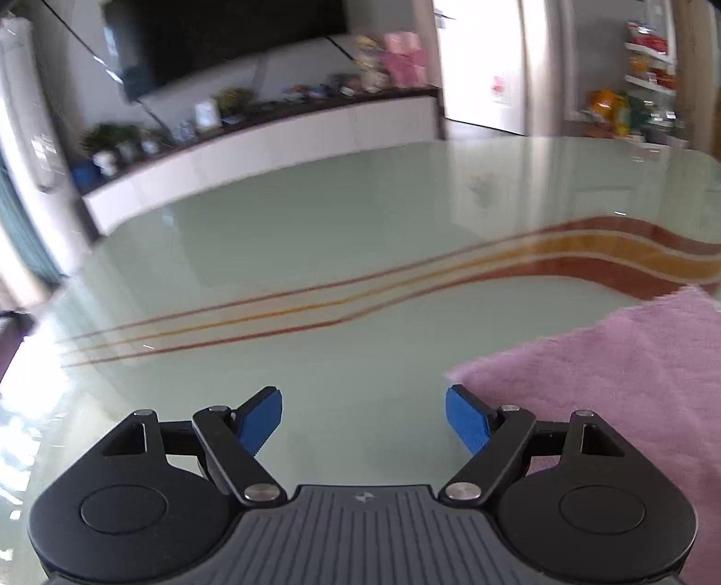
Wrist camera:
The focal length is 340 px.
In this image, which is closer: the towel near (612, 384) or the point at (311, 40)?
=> Closer: the towel near (612, 384)
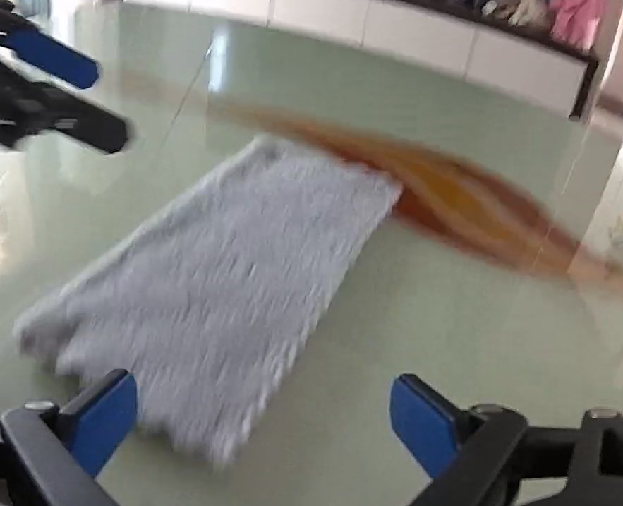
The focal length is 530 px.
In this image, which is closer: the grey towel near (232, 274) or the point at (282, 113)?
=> Closer: the grey towel near (232, 274)
